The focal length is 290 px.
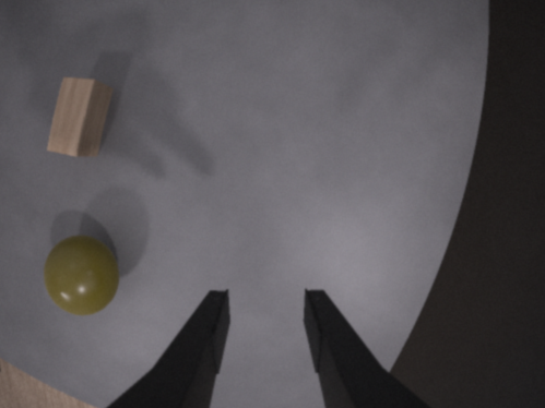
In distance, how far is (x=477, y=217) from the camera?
41.9 cm

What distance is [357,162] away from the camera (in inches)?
9.56

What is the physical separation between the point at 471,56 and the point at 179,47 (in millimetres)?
294

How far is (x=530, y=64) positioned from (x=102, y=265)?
0.656 metres

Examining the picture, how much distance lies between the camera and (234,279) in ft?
0.821

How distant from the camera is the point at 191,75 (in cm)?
22.4

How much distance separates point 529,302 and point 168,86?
0.488 m

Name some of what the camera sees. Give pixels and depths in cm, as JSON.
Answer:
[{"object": "ball", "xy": [81, 275], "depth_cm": 17.9}, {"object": "block", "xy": [80, 117], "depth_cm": 18.8}]

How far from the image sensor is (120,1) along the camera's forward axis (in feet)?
0.679

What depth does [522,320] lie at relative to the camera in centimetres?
26.4

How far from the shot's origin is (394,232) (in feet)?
0.833

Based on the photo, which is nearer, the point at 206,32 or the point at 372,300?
the point at 206,32

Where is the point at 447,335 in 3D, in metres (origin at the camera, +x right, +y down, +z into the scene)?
(0.304, 0.220, 0.401)

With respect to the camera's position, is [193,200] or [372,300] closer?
[193,200]

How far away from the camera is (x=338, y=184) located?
0.245 metres

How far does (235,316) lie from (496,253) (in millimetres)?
398

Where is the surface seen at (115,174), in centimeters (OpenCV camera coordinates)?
(-13.9, -2.8, 23.1)

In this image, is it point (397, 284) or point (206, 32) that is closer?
point (206, 32)
